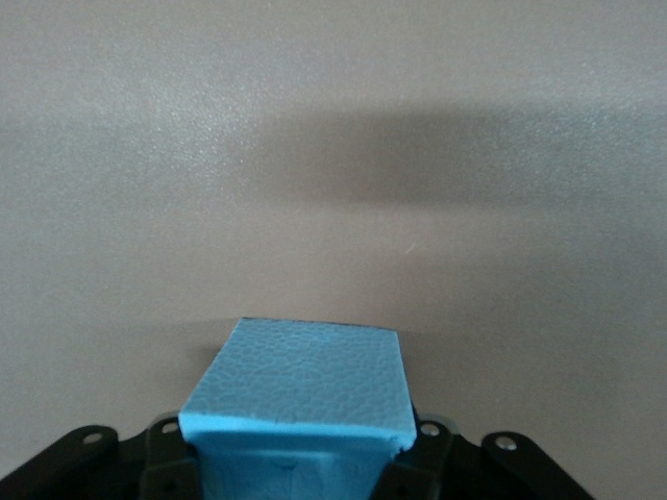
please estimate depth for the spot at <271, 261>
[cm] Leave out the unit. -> 14.4
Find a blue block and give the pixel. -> <297, 391>
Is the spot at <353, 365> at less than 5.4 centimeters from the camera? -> no
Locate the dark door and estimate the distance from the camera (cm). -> not visible
